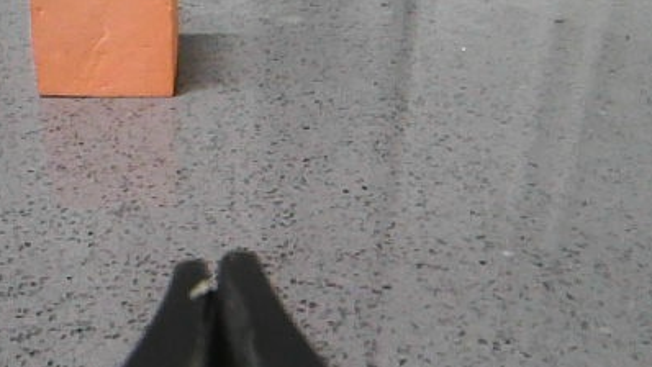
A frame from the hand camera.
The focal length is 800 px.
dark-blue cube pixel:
dark-blue cube not found
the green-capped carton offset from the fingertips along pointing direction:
green-capped carton not visible
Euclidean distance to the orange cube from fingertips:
9.7 inches
